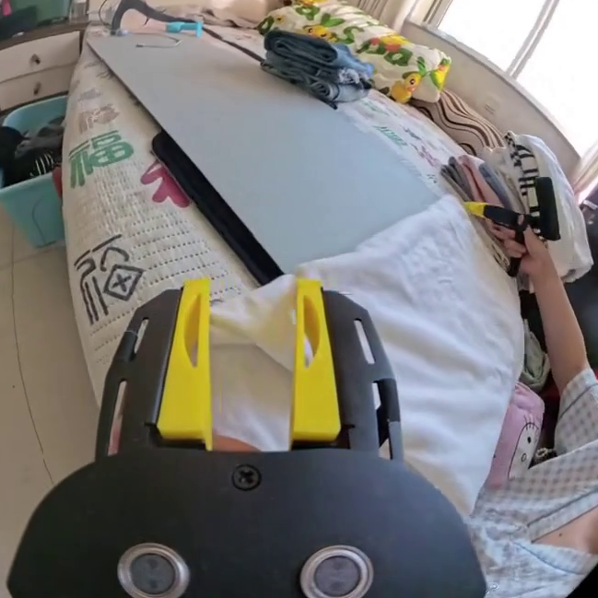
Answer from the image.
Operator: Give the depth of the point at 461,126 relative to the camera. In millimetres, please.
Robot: About 1370 mm
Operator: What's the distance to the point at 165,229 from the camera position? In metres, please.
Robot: About 0.262 m
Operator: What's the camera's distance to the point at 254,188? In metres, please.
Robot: About 0.336 m
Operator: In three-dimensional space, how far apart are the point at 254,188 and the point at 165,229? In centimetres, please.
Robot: About 14.1 cm
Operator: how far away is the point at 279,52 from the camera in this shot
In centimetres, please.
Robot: About 61.7 cm
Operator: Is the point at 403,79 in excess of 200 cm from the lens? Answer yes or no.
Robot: No
